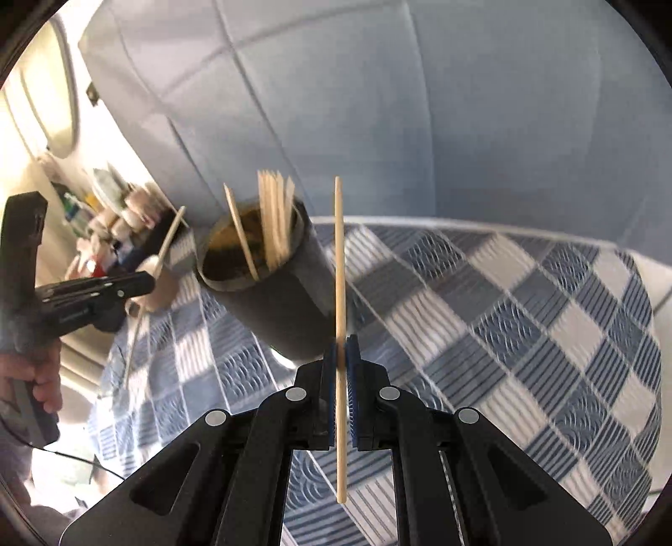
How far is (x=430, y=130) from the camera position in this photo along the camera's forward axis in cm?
24.4

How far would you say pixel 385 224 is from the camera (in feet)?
1.284

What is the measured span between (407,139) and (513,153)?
0.433 feet

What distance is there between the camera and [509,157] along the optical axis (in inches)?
9.05

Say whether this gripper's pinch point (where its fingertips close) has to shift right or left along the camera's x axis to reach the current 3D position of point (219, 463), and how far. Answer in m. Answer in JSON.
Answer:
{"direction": "left", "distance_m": 0.031}

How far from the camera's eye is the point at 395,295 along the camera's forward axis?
318mm

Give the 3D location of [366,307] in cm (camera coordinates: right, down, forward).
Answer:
(3.8, 3.5, 31.8)

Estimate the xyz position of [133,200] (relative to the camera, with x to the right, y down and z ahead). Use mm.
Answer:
(-486, -191, 458)

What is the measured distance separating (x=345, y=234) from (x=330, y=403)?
348mm

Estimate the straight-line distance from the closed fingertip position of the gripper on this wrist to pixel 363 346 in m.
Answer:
0.168

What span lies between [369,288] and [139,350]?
43.9 cm

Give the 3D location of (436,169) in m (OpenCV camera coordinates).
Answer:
(0.126, -0.138, 0.286)

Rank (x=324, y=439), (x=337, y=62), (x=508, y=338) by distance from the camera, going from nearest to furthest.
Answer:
1. (x=324, y=439)
2. (x=337, y=62)
3. (x=508, y=338)

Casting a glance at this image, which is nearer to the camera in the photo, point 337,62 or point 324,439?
point 324,439

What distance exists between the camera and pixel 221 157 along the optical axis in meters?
0.366

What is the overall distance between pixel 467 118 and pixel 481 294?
0.210 metres

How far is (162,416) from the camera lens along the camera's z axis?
0.941ft

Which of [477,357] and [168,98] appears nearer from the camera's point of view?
[477,357]

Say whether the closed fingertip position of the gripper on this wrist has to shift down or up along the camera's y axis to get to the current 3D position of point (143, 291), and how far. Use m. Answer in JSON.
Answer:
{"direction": "up", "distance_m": 0.026}

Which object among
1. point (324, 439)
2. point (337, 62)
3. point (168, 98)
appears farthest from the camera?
point (168, 98)

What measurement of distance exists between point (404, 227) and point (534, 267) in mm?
206

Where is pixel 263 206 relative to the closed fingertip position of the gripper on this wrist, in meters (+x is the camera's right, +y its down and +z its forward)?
(-0.068, -0.103, 0.095)

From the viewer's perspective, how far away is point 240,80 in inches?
9.49

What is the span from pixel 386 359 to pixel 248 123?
35.6cm

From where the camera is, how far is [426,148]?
0.266 metres

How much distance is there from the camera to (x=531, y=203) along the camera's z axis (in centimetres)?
26.6
